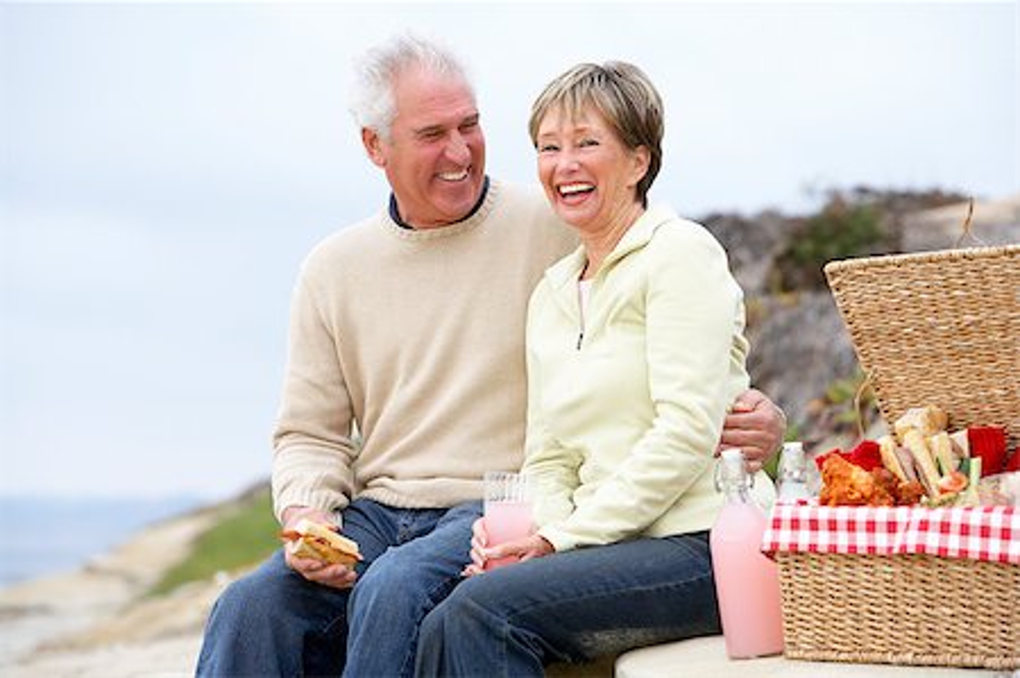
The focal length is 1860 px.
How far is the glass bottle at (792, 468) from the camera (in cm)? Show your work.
Endpoints: (791, 441), (796, 502)
True size ≈ 11.1 cm
Size in pixels = √((796 − 791)² + (502 − 441)²) = 61 px
Depth = focal length × true size / size in pixels = 1860 × 11.1 / 61 = 338.5 cm
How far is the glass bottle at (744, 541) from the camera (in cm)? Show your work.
Endpoints: (728, 450), (757, 658)
True size ≈ 38.3 cm
Size in pixels = √((757 − 728)² + (658 − 450)²) = 210 px
Depth = focal length × true size / size in pixels = 1860 × 38.3 / 210 = 339.2 cm
